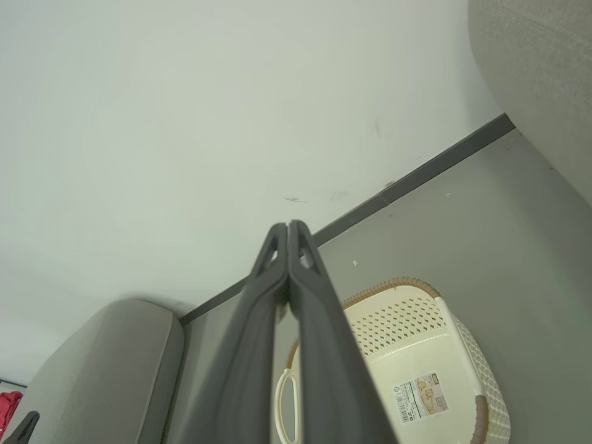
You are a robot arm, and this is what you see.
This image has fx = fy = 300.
| pixel x=99, y=166 z distance from camera | 64.6 cm |
| depth to the basket seen at x=390, y=284 | 43.8 cm |
| camera range to pixel x=415, y=369 | 49.9 cm |
| camera range gap pixel x=461, y=132 over the seat seen at x=575, y=92 | 35.9 cm |
